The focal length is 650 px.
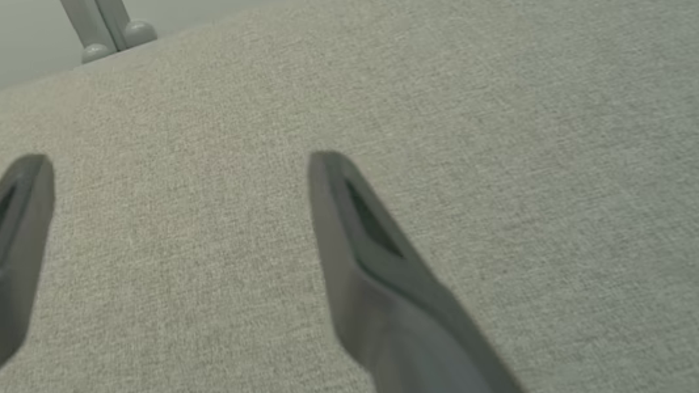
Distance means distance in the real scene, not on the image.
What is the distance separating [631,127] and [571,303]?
0.295ft

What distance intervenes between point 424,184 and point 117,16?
1.788ft

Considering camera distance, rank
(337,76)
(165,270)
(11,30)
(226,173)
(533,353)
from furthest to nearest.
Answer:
(11,30), (337,76), (226,173), (165,270), (533,353)

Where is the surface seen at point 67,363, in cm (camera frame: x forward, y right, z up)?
(23.2, -10.3, -6.4)

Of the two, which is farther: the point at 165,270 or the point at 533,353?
the point at 165,270

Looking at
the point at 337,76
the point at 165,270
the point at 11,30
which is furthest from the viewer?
the point at 11,30

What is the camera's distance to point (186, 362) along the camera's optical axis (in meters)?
0.229

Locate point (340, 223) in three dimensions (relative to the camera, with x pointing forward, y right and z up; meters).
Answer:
(0.092, -0.001, -0.004)

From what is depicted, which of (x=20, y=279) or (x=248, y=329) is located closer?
(x=20, y=279)

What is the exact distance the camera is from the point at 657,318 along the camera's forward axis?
9.02 inches

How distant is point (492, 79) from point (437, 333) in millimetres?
258

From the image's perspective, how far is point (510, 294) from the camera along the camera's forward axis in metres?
0.239

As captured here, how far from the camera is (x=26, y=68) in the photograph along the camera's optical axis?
0.692 metres

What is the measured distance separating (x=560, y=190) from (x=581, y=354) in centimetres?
6.7

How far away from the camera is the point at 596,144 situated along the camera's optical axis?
0.283 m

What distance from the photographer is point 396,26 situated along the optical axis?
37.1 cm

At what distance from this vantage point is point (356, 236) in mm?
90

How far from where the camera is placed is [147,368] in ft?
0.750

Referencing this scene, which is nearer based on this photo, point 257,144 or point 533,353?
point 533,353

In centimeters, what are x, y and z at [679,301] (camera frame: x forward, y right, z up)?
(23.3, 9.6, -3.0)

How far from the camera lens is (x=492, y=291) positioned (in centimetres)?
24.0

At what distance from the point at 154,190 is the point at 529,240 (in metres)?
0.155
